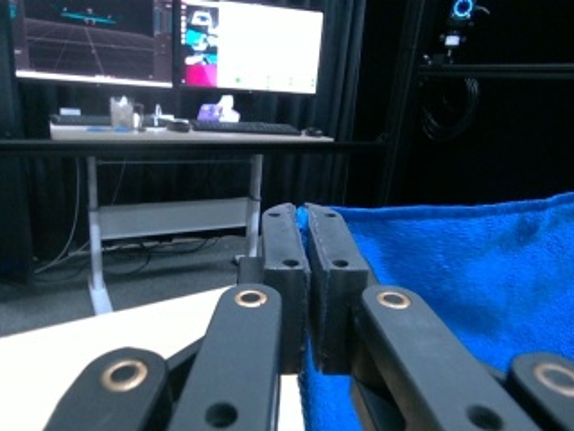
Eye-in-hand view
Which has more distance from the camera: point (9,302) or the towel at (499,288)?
point (9,302)
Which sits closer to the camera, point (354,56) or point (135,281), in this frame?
point (135,281)
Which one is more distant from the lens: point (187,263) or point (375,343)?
point (187,263)
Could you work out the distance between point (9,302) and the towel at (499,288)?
1.81m
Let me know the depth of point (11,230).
1.32m
